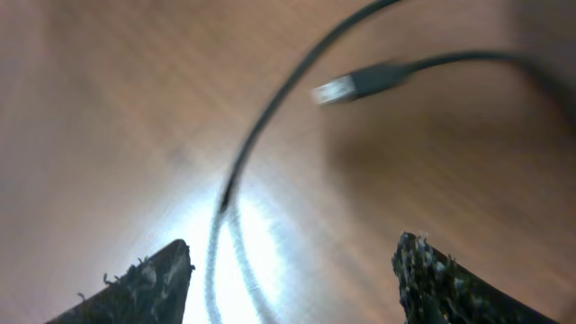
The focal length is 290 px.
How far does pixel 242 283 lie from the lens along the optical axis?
18.2cm

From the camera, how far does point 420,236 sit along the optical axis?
0.522 feet

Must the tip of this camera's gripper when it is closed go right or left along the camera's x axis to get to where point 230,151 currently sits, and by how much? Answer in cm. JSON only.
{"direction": "left", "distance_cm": 3.3}

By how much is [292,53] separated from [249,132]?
0.172 feet

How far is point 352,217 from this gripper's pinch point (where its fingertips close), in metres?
0.081

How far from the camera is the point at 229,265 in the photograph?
18.3cm

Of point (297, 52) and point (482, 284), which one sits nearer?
point (482, 284)

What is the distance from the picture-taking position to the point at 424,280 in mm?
82

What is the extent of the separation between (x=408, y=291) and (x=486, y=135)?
0.103 meters

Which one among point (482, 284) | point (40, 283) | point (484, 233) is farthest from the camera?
point (40, 283)

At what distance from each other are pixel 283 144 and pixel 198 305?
119 millimetres

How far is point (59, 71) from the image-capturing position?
8.03 inches

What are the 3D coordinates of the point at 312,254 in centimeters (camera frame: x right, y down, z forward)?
(1.6, 5.5, 17.2)

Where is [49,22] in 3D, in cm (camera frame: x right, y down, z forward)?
(-16.6, -9.8, 20.4)

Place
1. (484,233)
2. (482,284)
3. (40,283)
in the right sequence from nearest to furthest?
(482,284) < (484,233) < (40,283)

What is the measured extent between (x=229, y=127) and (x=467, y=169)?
13.5 cm

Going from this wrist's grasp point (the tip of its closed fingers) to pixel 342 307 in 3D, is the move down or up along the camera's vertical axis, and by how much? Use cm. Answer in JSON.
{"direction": "down", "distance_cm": 5.1}

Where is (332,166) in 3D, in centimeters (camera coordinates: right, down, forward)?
(2.7, 0.3, 16.7)

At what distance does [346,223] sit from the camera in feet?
0.548

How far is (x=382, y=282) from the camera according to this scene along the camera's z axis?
0.164 metres

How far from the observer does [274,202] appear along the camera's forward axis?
6.90 inches

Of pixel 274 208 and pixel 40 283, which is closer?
pixel 274 208

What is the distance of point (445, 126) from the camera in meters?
0.155

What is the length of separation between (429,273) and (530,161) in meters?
0.113

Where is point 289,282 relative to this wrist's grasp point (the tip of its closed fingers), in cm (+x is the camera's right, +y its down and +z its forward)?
(0.3, 3.8, 8.1)

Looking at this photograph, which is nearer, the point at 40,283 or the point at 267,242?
the point at 267,242

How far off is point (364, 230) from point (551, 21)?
14.1 centimetres
